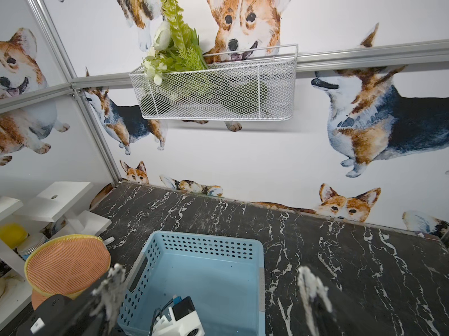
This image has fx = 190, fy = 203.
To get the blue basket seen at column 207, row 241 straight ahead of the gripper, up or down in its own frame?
It's down.
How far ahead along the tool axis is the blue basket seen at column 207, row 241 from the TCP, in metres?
Around 0.30 metres to go.
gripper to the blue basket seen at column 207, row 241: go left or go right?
Left, judging by the image.
